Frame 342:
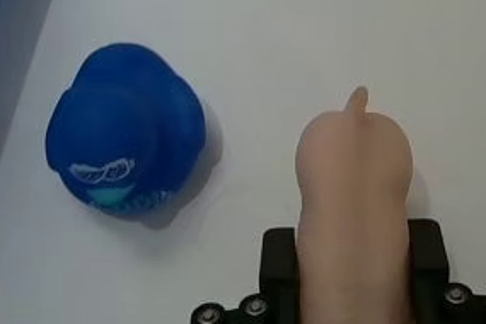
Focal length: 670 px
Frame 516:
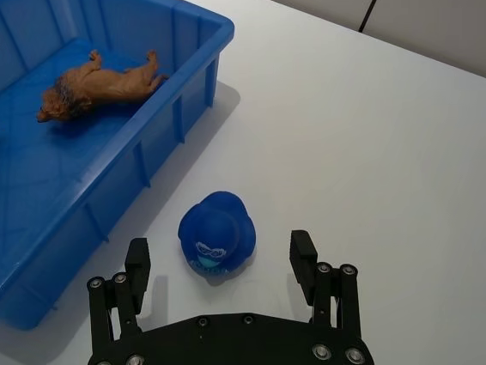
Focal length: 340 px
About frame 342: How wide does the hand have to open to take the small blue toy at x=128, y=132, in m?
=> 0.042 m
